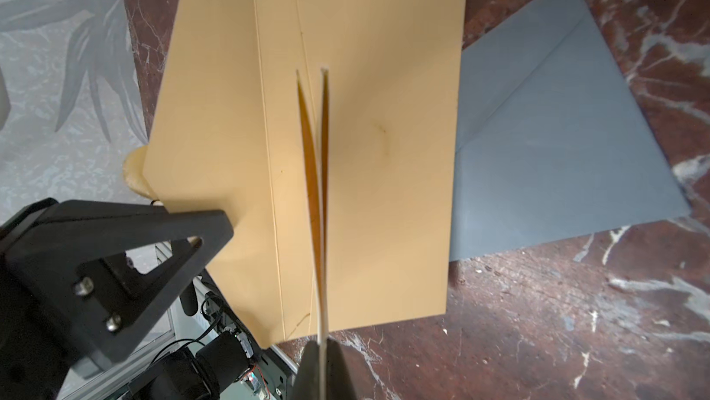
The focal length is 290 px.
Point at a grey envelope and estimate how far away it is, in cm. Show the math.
Pixel: (562, 169)
Endpoints: (525, 5), (570, 236)
Size in the image = sqrt((570 - 525)**2 + (236 - 5)**2) = 235 px
True size ~ 11.3 cm
Distance from the camera = focal length * true size / size in the image = 290 * 11.3 / 235 = 13.9 cm
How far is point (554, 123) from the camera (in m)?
0.15
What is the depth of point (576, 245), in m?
0.16
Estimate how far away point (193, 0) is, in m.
0.12
